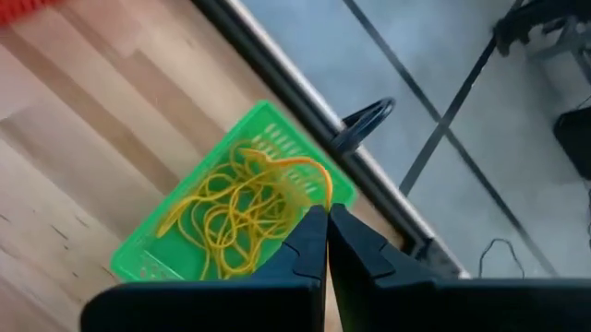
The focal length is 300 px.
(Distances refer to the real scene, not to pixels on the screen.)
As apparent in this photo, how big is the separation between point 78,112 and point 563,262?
3.117 metres

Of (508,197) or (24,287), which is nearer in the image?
(24,287)

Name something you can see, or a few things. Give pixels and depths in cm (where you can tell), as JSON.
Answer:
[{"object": "yellow rubber band", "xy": [327, 181]}, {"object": "green basket", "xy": [148, 251], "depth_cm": 22.4}]

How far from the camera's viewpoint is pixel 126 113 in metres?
0.237

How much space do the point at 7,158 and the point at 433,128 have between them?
1.923m

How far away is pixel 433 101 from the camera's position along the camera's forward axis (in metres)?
1.872

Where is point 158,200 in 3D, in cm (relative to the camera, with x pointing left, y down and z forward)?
(11.3, 2.7, 23.7)

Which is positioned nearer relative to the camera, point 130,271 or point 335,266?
point 335,266

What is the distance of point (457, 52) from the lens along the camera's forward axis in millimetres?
2112

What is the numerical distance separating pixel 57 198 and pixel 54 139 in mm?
42

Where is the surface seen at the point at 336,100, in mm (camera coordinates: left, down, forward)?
(-176, -330, 1494)

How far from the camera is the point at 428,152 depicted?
1.758 metres

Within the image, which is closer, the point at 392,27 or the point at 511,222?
the point at 392,27

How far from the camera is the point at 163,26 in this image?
26.4 cm

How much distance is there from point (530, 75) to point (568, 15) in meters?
0.701

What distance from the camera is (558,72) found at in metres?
2.870

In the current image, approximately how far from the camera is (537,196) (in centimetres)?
229.2

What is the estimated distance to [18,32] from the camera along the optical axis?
0.213 m
